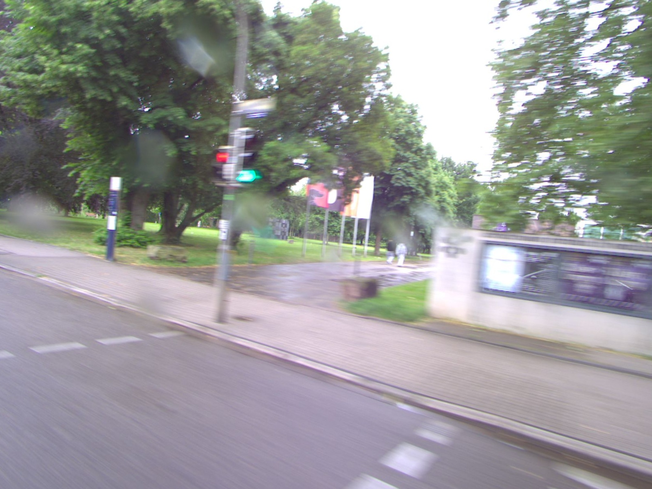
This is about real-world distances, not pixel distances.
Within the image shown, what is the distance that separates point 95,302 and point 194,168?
11.4m

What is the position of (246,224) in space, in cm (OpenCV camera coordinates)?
(-374, -89, 1940)

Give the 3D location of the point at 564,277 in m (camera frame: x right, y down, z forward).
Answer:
(4.30, 0.56, 6.99)

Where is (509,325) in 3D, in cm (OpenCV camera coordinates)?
(349, 148, 740)

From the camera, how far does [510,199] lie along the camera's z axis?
11.3 metres

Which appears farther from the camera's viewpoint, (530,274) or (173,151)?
(173,151)

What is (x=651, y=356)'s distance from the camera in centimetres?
615

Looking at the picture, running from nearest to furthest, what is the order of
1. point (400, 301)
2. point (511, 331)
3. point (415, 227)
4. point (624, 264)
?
point (624, 264) → point (511, 331) → point (400, 301) → point (415, 227)

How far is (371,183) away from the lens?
3300 cm

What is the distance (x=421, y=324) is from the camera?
7.62 m

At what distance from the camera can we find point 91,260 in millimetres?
12927

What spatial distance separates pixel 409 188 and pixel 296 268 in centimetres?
1988

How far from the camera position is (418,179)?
36.5 meters

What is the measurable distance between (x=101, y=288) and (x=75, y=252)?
6.95m

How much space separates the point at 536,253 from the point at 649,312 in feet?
6.38

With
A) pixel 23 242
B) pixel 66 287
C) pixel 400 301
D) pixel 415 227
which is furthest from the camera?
pixel 415 227

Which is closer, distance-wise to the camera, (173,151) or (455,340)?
(455,340)

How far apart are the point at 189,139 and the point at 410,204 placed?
25.4 meters

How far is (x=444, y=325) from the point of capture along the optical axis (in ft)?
25.4

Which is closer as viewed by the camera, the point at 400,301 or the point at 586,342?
the point at 586,342

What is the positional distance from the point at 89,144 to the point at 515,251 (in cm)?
1899

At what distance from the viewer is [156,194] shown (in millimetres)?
17804

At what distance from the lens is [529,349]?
20.9 feet
